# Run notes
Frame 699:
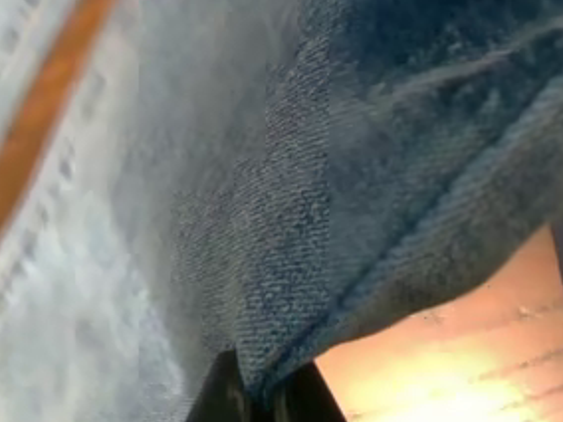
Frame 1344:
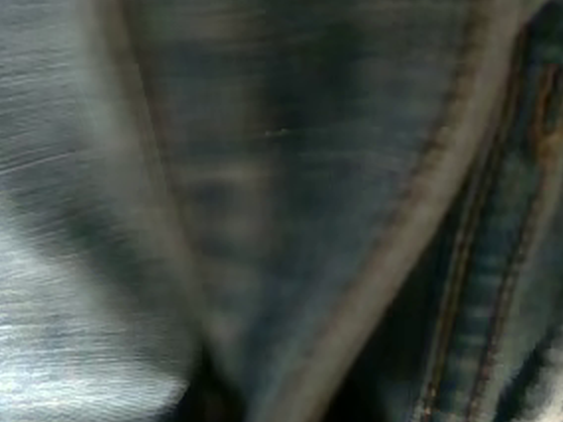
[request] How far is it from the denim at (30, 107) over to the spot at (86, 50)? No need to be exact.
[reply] 0.01 m
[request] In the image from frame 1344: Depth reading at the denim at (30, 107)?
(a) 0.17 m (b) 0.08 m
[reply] (b)
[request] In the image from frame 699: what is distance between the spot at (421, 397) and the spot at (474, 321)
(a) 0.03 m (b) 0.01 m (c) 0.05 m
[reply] (c)
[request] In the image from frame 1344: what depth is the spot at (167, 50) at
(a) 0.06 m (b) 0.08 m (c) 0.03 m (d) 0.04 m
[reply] (b)
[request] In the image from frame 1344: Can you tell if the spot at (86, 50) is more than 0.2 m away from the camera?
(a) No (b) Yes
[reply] (a)
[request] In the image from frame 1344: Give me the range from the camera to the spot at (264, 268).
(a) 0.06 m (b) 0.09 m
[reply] (b)
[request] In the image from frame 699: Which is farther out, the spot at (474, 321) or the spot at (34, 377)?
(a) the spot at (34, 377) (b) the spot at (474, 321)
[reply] (a)
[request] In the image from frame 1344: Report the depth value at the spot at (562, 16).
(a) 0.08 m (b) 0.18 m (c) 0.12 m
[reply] (a)
